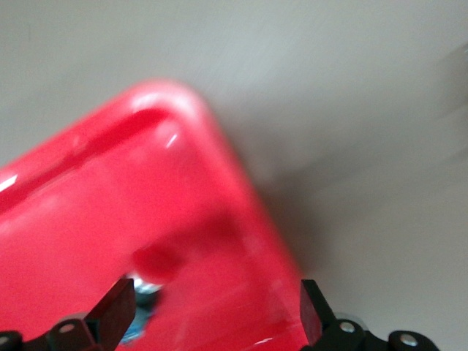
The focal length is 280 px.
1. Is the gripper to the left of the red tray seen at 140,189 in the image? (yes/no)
No.
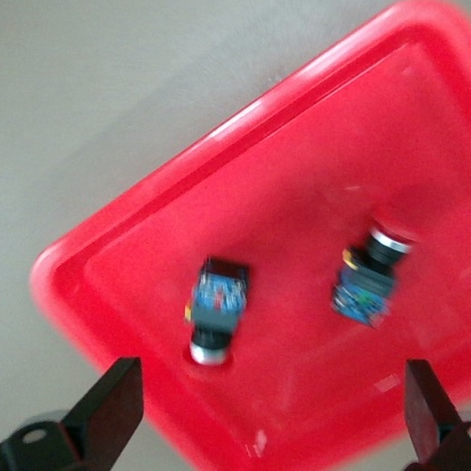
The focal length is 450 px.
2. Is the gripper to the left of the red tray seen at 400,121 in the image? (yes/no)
Yes.
